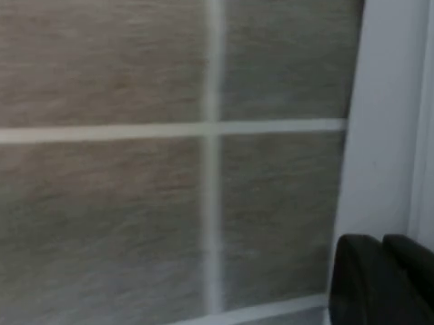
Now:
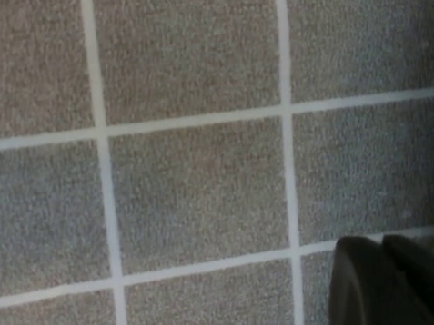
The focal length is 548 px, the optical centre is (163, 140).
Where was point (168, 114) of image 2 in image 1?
[63, 121]
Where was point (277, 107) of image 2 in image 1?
[201, 124]
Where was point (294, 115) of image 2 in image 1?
[220, 137]
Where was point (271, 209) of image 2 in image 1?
[189, 257]
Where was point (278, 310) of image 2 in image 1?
out of view
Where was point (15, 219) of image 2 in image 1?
out of view
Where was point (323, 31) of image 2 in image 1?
[258, 39]
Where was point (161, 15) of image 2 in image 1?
out of view
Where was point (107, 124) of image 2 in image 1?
out of view
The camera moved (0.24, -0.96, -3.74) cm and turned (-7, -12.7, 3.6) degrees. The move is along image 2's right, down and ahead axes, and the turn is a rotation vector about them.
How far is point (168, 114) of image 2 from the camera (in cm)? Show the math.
In image 1: (63, 121)
Lens distortion: small
With the camera's turn undone = (63, 121) rotated by (7, 12.7, -3.6) degrees = (182, 56)
Parallax in y = 56 - 114 = -58 px
Pixels from centre = 56 - 140 = -84 px
Depth = (focal length · move down - pixels from centre · move ahead) / parallax = (548 · (-0.96) - (-84) · (-3.74)) / (-58) = (-526.08 - 314.16) / (-58) = -840.24 / (-58) = 14.5 cm
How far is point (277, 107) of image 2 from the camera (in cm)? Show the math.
In image 1: (201, 124)
Lens distortion: small
With the camera's turn undone = (201, 124) rotated by (7, 12.7, -3.6) degrees = (325, 48)
Parallax in y = 48 - 107 = -59 px
Pixels from centre = 48 - 140 = -92 px
Depth = (focal length · move down - pixels from centre · move ahead) / parallax = (548 · (-0.96) - (-92) · (-3.74)) / (-59) = (-526.08 - 344.08) / (-59) = -870.16 / (-59) = 14.7 cm
